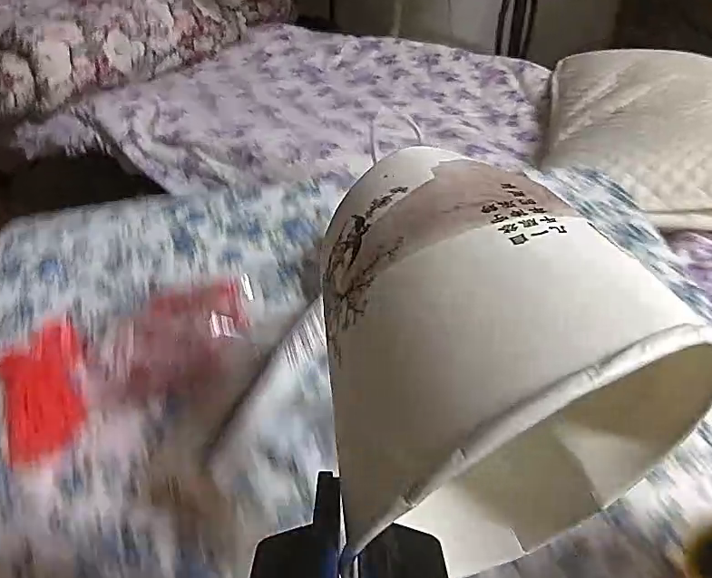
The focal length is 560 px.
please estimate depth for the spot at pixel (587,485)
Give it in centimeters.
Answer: 13.3
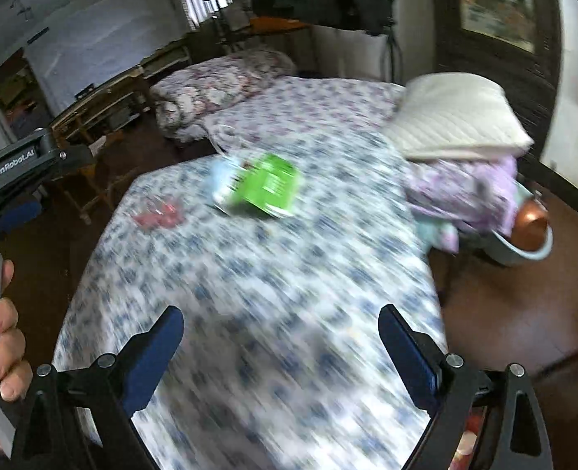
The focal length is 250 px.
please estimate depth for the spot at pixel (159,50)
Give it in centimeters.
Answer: 226.6
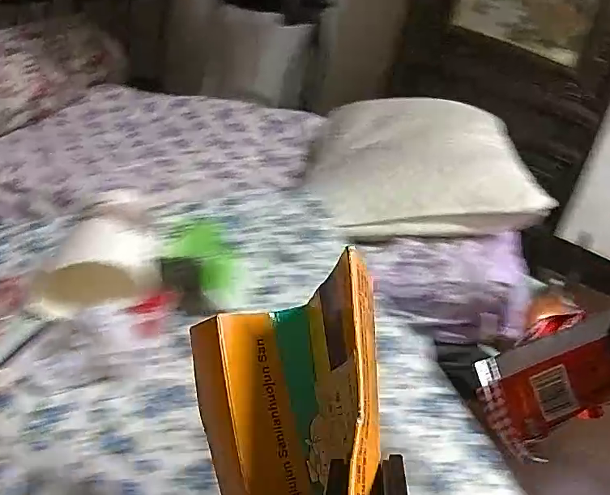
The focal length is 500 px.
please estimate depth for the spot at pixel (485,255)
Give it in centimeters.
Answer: 62.6
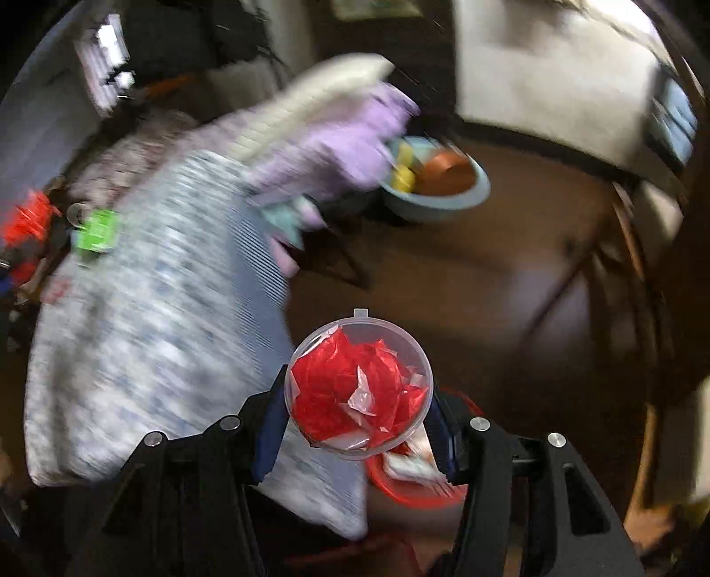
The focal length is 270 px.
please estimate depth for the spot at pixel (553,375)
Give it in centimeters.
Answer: 56.3
